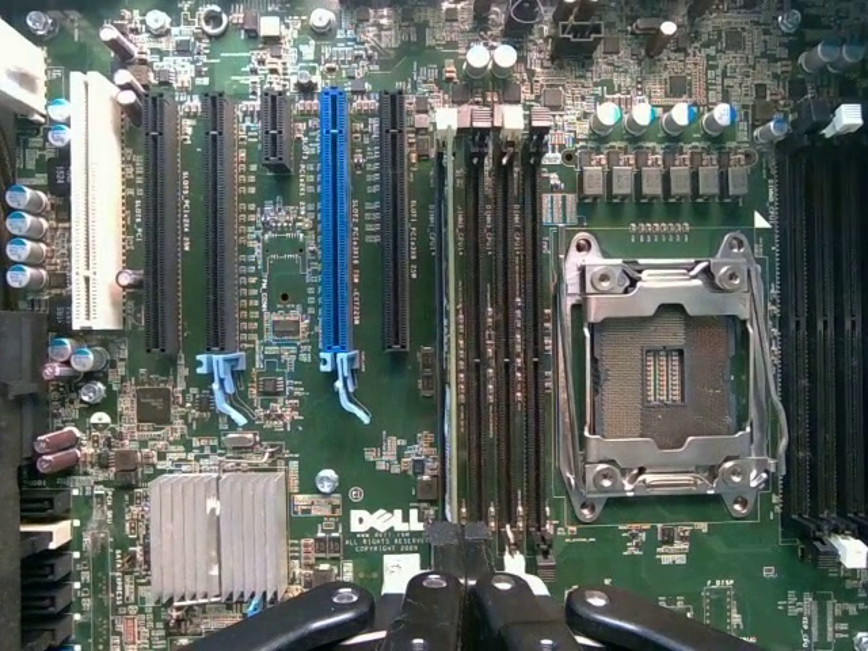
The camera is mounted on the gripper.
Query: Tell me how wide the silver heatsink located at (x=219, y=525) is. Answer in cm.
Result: 4.5 centimetres
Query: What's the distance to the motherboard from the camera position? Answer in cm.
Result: 19.1 centimetres
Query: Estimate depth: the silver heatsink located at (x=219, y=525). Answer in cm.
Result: 18.2 centimetres
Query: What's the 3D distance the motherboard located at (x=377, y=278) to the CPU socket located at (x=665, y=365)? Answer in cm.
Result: 10.8 centimetres
